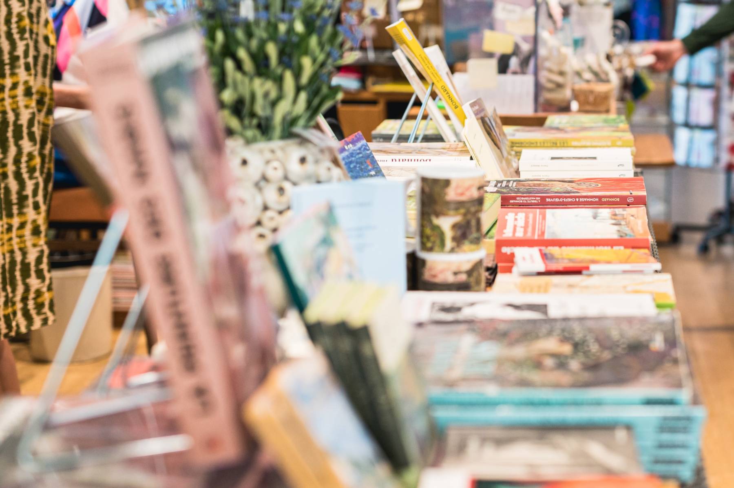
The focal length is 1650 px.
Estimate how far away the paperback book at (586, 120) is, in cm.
326.9
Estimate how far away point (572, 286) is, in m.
1.811
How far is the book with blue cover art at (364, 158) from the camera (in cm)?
208.5
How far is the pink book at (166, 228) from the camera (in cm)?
139.3
